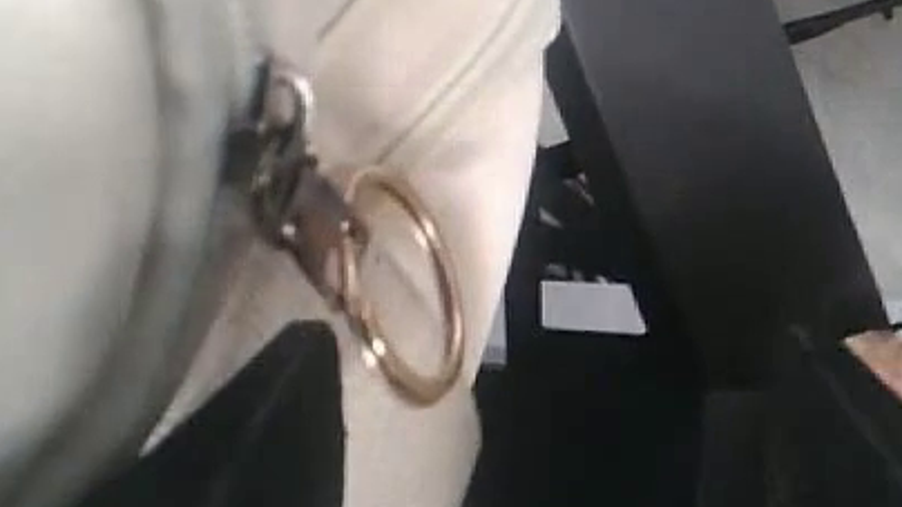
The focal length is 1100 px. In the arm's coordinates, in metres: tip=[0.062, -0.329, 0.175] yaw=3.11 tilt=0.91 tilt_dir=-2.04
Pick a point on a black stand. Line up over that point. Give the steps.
Black stand: at (695, 92)
Spot straight below the gripper: (382, 457)
Error right in the image ≈ 0.152 m
Error up in the image ≈ 0.147 m
Image right, in the arm's axes = (cos(yaw), sin(yaw)) = (cos(3.11), sin(3.11)) = (-1.000, 0.032)
Image up, in the arm's axes = (-sin(yaw), cos(yaw)) = (-0.032, -1.000)
Move = error right · image right + error up · image up = 0.152 · (-1.000, 0.032) + 0.147 · (-0.032, -1.000) = (-0.157, -0.142) m
Goal = tip + move = (0.062, -0.329) + (-0.157, -0.142) = (-0.095, -0.471) m
Length of the move = √((-0.157)² + (-0.142)²) = 0.212 m
Lined up before moving (within 0.02 m)? 0.212 ≥ 0.02, so no
